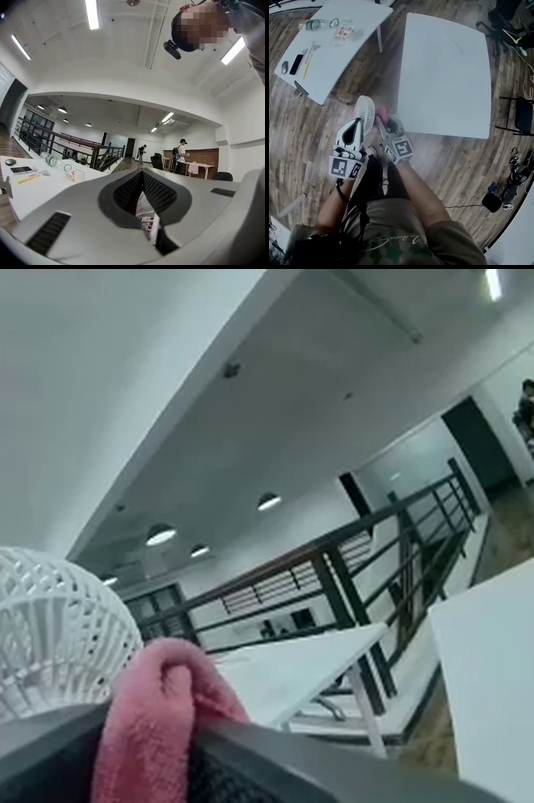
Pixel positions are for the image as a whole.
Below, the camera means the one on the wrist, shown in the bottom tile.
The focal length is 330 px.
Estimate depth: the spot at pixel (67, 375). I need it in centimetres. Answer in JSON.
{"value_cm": 255.8}
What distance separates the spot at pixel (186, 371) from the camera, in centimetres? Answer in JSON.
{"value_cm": 175.4}
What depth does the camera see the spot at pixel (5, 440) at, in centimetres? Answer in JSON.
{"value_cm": 294.4}
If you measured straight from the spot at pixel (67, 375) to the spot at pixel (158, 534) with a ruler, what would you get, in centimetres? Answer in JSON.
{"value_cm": 286.5}
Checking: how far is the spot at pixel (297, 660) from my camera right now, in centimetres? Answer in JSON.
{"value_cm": 77.0}
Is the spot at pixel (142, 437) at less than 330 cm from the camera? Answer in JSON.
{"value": true}
